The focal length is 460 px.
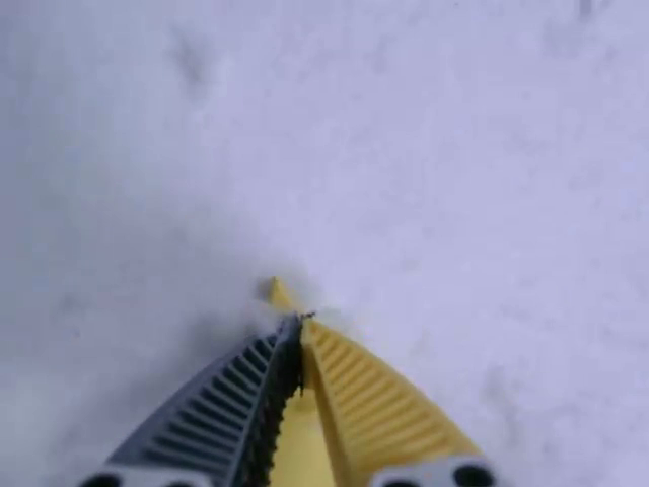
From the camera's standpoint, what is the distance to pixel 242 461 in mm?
82

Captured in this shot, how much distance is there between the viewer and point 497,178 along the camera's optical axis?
13.1 centimetres

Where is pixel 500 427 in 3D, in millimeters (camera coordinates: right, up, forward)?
(57, -58, 141)

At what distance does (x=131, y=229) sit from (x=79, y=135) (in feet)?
0.088

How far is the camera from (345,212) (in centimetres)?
12.8

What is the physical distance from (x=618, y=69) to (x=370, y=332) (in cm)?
10.2

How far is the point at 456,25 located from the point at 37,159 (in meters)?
0.115

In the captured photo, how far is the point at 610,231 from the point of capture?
0.136m

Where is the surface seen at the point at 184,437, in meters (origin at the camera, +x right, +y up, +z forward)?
(-0.024, -0.036, 0.084)

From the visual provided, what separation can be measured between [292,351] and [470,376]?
5.6 cm

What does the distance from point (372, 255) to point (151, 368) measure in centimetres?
6.9

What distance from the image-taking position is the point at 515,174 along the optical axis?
13.1 cm

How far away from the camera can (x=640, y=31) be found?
5.11 inches

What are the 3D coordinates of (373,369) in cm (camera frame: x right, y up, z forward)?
(1.3, -2.9, 10.2)

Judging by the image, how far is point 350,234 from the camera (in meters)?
0.129

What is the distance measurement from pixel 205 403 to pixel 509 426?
0.099m

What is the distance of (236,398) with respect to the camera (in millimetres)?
95

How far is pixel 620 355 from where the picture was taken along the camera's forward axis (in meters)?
0.142
